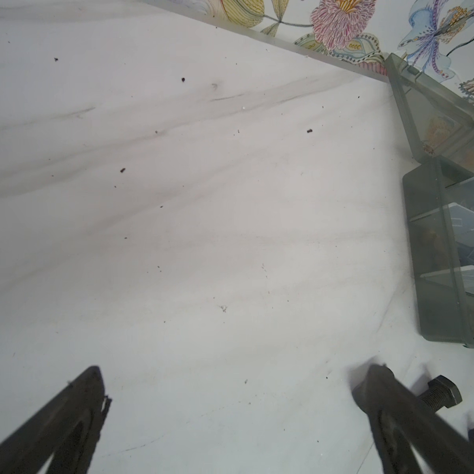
Operator: To line the hand up with the black screw, how far left or right, and how far up or down?
Robot: Right by 190 millimeters / down by 149 millimeters.
Operator: Looking down the gripper's axis, how far ahead of the tips is the black screw?
Robot: 93 millimeters.
